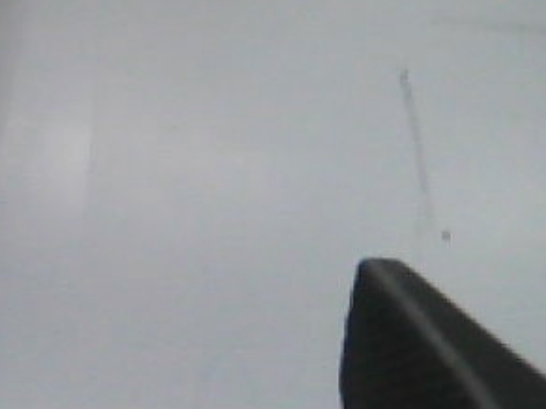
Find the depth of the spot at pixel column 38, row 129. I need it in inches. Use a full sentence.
The depth of the spot at pixel column 38, row 129 is 51.5 inches.

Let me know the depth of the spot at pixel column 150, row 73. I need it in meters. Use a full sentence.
The depth of the spot at pixel column 150, row 73 is 1.426 meters.

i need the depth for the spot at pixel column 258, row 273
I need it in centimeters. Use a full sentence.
From where the picture was taken, the spot at pixel column 258, row 273 is about 125.9 centimeters away.

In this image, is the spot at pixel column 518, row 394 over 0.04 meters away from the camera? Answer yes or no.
Yes

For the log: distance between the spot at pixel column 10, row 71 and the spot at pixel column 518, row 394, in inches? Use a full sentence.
distance from the spot at pixel column 10, row 71 to the spot at pixel column 518, row 394 is roughly 52.9 inches

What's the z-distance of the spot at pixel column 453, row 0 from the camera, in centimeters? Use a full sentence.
The spot at pixel column 453, row 0 lies at roughly 171.6 centimeters from the camera.

